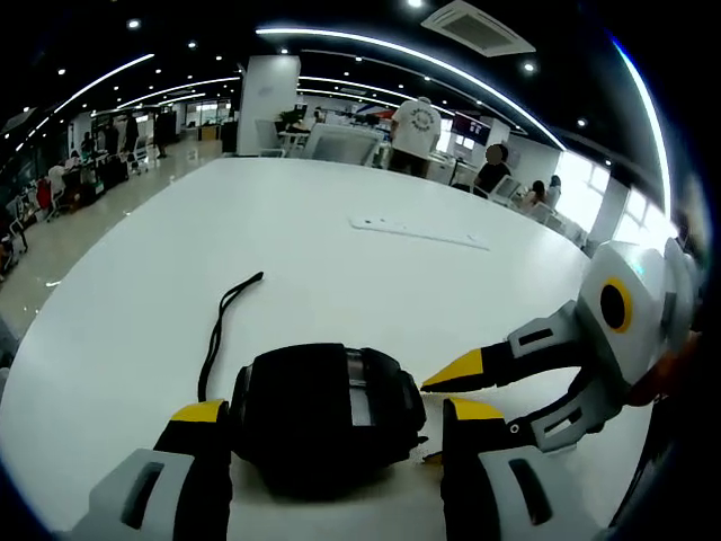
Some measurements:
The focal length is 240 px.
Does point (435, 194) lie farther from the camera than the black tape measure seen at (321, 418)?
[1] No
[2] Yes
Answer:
2
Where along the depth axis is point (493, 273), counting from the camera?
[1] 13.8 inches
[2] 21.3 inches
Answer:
1
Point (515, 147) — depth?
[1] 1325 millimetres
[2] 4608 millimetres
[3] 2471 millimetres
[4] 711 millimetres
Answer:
2
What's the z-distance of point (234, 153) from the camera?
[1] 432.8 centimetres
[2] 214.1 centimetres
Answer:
1
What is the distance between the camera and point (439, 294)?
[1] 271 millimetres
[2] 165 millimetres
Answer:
1
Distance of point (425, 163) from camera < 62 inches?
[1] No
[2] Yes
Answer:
1
